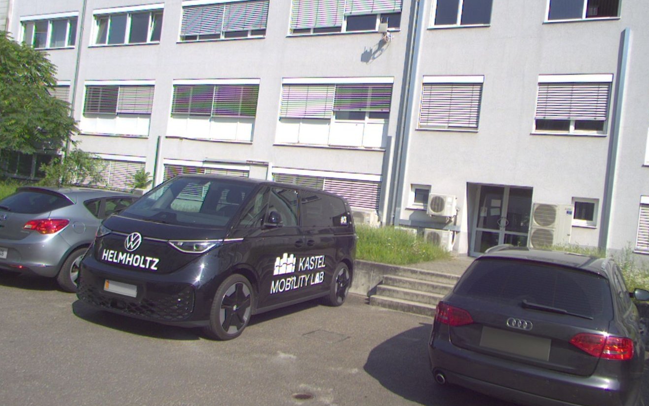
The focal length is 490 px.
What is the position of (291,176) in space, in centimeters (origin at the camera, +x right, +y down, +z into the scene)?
(-111, -90, 1732)

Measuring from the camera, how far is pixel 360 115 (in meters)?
17.7

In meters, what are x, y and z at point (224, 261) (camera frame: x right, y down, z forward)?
(-1.07, 0.61, 5.35)

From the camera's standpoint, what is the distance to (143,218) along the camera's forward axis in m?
5.96

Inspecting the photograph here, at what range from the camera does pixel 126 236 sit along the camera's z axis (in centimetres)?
561

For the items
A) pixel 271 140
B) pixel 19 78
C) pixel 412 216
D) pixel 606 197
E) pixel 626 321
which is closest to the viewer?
pixel 626 321

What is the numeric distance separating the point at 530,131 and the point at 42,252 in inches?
470

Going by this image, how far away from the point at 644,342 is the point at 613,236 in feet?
32.1

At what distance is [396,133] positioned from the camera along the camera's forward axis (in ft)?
50.5

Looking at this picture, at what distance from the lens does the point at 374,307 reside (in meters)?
8.51

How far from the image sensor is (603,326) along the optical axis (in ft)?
11.3

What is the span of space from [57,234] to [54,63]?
2019cm

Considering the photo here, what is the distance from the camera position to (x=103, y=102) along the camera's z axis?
79.2ft

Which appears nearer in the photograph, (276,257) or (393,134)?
(276,257)

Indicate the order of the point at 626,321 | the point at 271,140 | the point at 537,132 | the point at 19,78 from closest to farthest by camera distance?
the point at 626,321
the point at 537,132
the point at 271,140
the point at 19,78

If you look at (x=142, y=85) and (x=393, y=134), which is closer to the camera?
(x=393, y=134)

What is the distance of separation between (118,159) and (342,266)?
1618 centimetres

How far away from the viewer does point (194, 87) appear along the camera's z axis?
1984cm

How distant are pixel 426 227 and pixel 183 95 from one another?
446 inches

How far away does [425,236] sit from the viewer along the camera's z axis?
46.6 ft

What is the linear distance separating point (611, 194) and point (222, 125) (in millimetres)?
13501

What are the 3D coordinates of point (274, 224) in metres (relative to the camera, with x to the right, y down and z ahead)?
(-0.62, 0.26, 6.16)

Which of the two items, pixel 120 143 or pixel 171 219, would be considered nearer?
pixel 171 219
